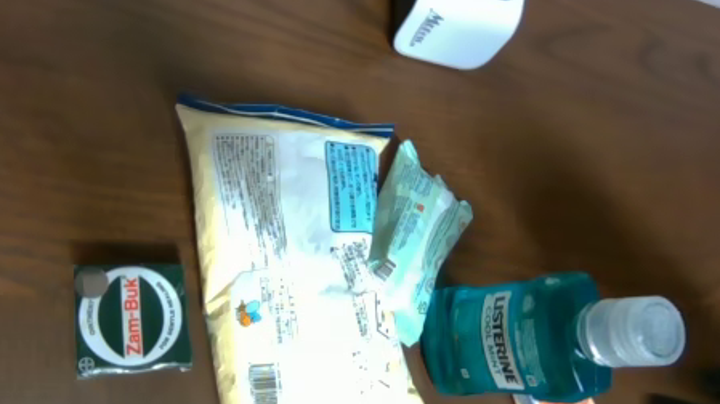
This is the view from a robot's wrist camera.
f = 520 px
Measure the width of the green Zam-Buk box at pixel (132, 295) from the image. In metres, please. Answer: I'd say 0.058 metres.
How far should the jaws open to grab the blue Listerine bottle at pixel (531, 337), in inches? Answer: I'd estimate 2.7 inches.
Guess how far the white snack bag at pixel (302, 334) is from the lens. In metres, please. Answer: It's about 0.307 metres away.
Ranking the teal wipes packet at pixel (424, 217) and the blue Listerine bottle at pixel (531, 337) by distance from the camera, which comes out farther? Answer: I think the teal wipes packet.
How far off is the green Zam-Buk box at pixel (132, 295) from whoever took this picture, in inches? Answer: 11.5 inches.
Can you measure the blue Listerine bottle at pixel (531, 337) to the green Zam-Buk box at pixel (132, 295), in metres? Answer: About 0.224 metres apart.
